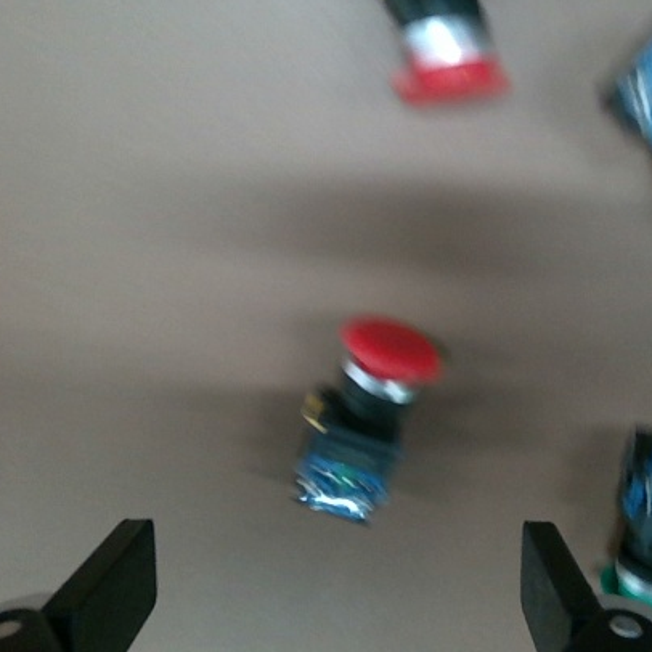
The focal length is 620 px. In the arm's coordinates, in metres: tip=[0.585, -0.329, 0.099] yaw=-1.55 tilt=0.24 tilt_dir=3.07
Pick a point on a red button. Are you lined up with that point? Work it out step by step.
Red button: at (391, 349)
Spot straight below the gripper: (356, 395)
Offset right in the image ~ 0.014 m
Offset up in the image ~ 0.016 m
Image right, in the arm's axes = (cos(yaw), sin(yaw)) = (cos(-1.55), sin(-1.55)) = (0.021, -1.000)
Image up, in the arm's axes = (-sin(yaw), cos(yaw)) = (1.000, 0.021)
Move = offset right * image right + offset up * image up = 0.014 * (0.021, -1.000) + 0.016 * (1.000, 0.021) = (0.016, -0.014) m
Goal = tip + move = (0.585, -0.329) + (0.016, -0.014) = (0.601, -0.343) m
Distance to move = sqrt(0.016**2 + (-0.014)**2) = 0.021 m
Lined up (within 0.02 m)? 0.021 >= 0.02, so no
